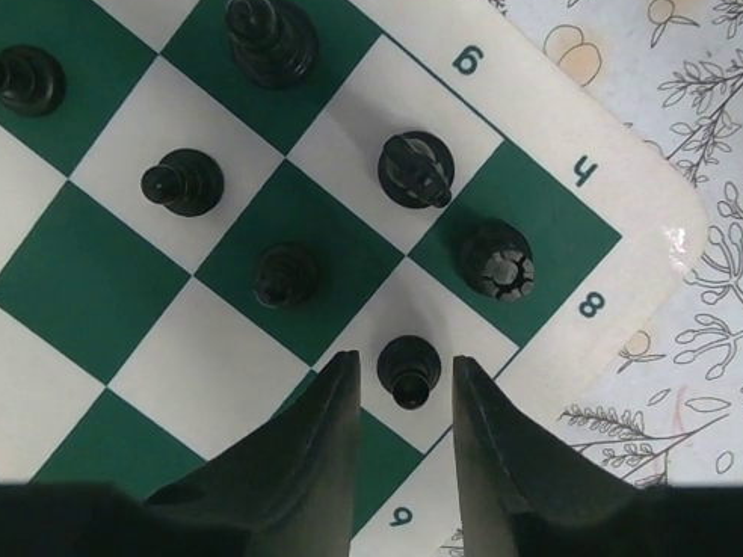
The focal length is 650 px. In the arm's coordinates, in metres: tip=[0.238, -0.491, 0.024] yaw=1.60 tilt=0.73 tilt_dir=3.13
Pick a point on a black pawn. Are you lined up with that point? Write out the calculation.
Black pawn: pixel (408, 367)
Where the gripper would land if it went straight down: (409, 358)
Error right in the picture ≈ 0.000 m
Error up in the picture ≈ -0.003 m
Picture right, in the arm's axes = (cos(yaw), sin(yaw)) = (cos(1.60), sin(1.60)) = (-0.029, 1.000)
Picture up, in the arm's axes = (-sin(yaw), cos(yaw)) = (-1.000, -0.029)
Move = error right × picture right + error up × picture up = 0.000 × (-0.029, 1.000) + (-0.003) × (-1.000, -0.029) = (0.003, 0.000) m
Target = tip + move = (0.238, -0.491) + (0.003, 0.000) = (0.241, -0.491) m
Length of the move = √(0.003² + 0.000²) = 0.003 m
Lined up (within 0.02 m)? 0.003 < 0.02, so yes
